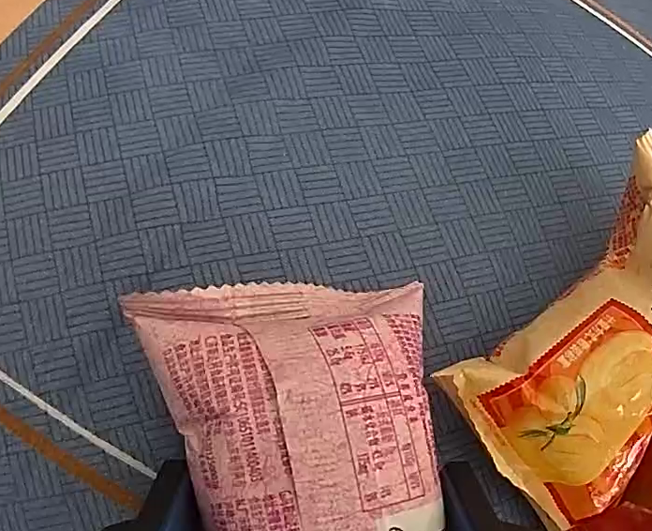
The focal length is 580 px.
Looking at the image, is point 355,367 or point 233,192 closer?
point 355,367

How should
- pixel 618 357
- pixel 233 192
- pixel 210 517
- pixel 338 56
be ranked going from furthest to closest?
pixel 338 56 > pixel 233 192 > pixel 618 357 > pixel 210 517

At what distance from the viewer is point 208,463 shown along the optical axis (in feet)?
0.298

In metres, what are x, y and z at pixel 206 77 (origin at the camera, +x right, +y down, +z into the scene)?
(-0.033, -0.053, 0.154)

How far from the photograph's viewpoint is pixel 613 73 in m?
0.196

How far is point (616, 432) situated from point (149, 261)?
116 millimetres

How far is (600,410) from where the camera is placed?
113mm

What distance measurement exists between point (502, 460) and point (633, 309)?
0.045 m

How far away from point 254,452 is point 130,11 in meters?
0.137

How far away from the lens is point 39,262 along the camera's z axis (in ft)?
0.416

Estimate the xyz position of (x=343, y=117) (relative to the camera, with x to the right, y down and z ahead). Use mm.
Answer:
(5, -42, 159)

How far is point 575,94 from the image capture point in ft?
0.609

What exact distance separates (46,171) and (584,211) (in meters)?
0.156

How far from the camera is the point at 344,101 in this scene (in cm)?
16.1

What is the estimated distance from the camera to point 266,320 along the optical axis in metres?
0.103

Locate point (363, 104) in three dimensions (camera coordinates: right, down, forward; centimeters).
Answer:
(1.1, -4.7, 16.2)

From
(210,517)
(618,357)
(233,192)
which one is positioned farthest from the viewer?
(233,192)

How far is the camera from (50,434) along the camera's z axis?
0.374 ft

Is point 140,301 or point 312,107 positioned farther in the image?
point 312,107

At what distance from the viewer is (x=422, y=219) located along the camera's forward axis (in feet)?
0.502

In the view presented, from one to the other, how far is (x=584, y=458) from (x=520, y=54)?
137 millimetres

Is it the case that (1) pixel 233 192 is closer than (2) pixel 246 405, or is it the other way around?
(2) pixel 246 405

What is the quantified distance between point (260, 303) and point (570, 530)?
95mm
